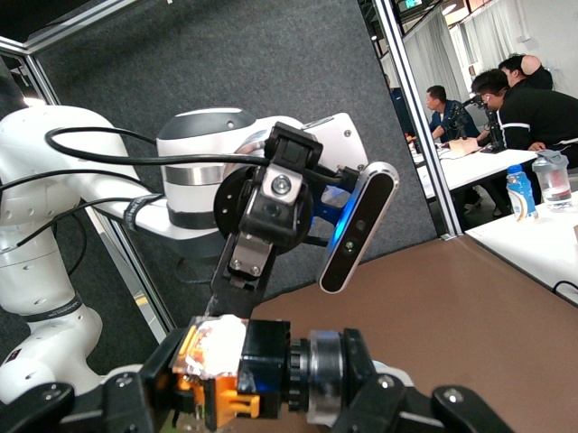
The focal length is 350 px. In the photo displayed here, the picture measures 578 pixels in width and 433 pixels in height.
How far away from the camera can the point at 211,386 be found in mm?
120

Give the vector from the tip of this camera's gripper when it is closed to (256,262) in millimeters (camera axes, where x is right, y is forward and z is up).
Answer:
(-13, 74, 29)

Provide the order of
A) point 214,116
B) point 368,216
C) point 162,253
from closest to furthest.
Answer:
1. point 368,216
2. point 214,116
3. point 162,253

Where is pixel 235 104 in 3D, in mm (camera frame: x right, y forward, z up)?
(-203, 1266, 414)

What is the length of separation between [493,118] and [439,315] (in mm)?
2005

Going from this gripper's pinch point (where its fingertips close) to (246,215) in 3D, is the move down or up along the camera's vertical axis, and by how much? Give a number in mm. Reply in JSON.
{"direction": "up", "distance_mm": 62}

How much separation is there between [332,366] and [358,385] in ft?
0.037

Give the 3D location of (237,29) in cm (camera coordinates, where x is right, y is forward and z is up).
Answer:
(-18.6, 121.1, 66.0)

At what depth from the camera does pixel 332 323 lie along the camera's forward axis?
1.044 meters

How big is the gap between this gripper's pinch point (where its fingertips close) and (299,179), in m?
0.104

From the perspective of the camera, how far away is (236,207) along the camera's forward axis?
0.857ft

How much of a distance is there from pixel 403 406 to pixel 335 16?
4.356 feet

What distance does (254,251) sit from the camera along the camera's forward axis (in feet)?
0.772

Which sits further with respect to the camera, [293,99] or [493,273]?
[293,99]

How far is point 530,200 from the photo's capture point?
114.9 cm

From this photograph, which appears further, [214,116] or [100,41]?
[100,41]

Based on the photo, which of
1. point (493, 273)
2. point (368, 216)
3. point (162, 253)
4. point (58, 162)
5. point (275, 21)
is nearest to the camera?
point (368, 216)

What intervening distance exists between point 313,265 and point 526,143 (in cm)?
184.4

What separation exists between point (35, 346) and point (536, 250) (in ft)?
3.977

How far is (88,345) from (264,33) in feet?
3.553

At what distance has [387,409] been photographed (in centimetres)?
9.8

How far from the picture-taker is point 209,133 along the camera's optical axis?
1.020ft

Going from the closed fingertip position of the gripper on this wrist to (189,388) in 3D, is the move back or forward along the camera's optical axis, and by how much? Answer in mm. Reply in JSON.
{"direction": "back", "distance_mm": 40}

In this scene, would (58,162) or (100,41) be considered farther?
(100,41)

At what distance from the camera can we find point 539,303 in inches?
30.73

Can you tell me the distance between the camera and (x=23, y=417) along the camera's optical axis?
95 millimetres

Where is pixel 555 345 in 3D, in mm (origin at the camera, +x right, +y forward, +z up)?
(506, 662, -243)
